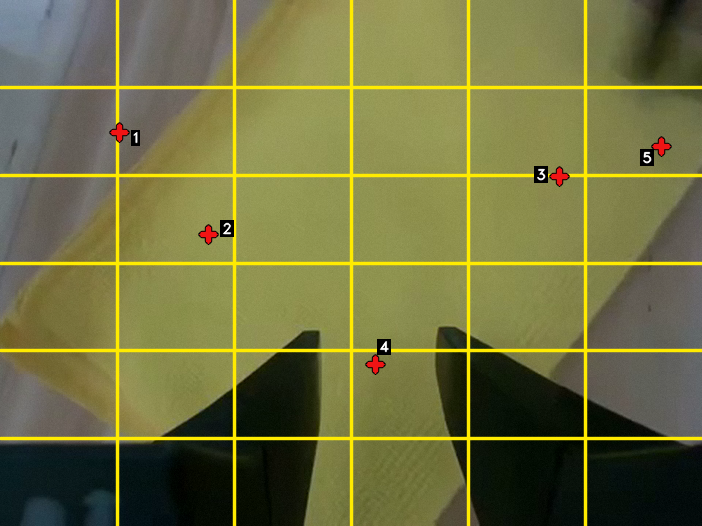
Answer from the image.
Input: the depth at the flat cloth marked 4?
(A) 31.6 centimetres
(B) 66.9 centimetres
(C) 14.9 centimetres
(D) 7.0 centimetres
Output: C
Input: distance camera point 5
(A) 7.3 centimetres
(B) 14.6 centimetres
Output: B
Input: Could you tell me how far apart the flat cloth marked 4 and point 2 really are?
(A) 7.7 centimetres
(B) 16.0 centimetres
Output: A
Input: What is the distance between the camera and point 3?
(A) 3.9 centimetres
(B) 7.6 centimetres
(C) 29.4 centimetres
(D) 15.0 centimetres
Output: D
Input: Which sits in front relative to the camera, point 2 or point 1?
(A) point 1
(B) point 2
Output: B
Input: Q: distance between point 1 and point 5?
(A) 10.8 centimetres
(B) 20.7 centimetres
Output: B
